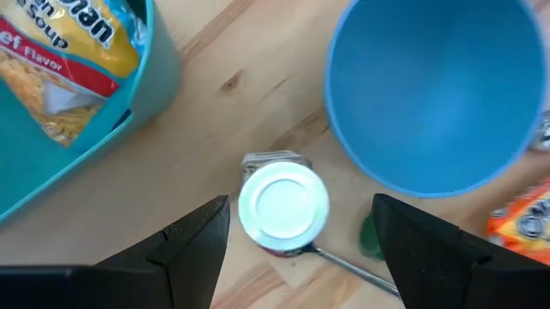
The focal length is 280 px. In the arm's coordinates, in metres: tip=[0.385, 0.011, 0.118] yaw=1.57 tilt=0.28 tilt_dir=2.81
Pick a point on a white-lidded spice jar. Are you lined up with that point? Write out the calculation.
White-lidded spice jar: at (282, 204)
Spot straight below the gripper: (293, 191)
Error right in the image ≈ -0.005 m
Error up in the image ≈ -0.006 m
Image right, in the arm's axes = (cos(yaw), sin(yaw)) = (cos(1.57), sin(1.57)) = (0.001, 1.000)
Image up, in the arm's axes = (-sin(yaw), cos(yaw)) = (-1.000, 0.001)
Move = error right * image right + error up * image up = -0.005 * (0.001, 1.000) + (-0.006) * (-1.000, 0.001) = (0.006, -0.005) m
Goal = tip + move = (0.385, 0.011) + (0.006, -0.005) = (0.391, 0.006) m
Length of the move = sqrt(0.006^2 + (-0.005)^2) = 0.008 m
Lined up (within 0.02 m)? 0.008 < 0.02, so yes
